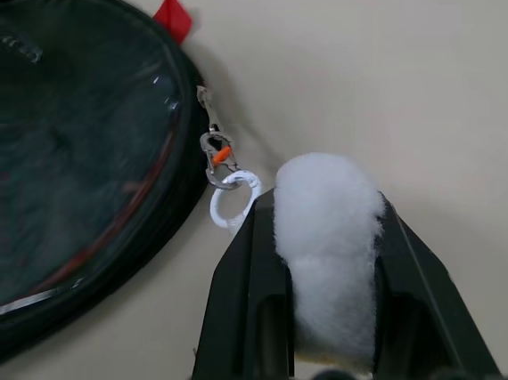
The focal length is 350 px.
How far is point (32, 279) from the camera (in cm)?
13.7
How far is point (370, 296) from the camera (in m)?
0.062
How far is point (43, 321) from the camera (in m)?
0.135
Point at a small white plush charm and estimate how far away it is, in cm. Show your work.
Pixel: (330, 204)
Opposite edges: (318, 361), (333, 155)
Apparent size = √((333 - 318)² + (361 - 155)²) = 207 px
Real size ≈ 4.0 cm
Depth = focal length · real size / apparent size = 350 · 4.0 / 207 = 6.8 cm
